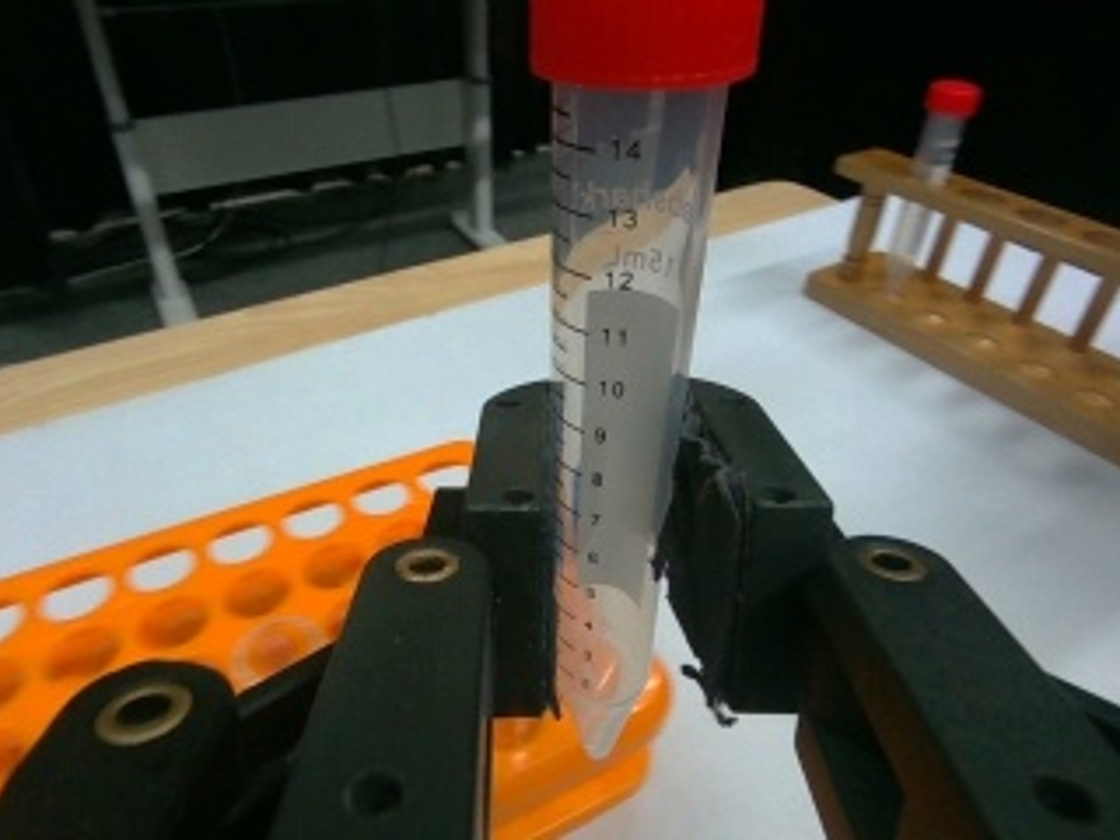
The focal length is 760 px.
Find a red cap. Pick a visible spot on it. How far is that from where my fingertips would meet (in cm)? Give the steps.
Where the fingertips would meet: at (607, 471), depth ≈ 11.4 cm
Red cap: at (631, 43), depth ≈ 6.0 cm
Ahead = object depth - fingertip depth = 6.0 - 11.4 = -5.4 cm
Right of the fingertips ≈ -0.3 cm
Down from the fingertips ≈ -3.7 cm
Straight-line distance = √(ahead² + right² + down²) = √((-5.4)² + (-0.3)² + (-3.7)²) = 6.6 cm
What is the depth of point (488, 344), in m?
0.411
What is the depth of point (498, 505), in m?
0.077
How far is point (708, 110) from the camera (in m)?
0.065
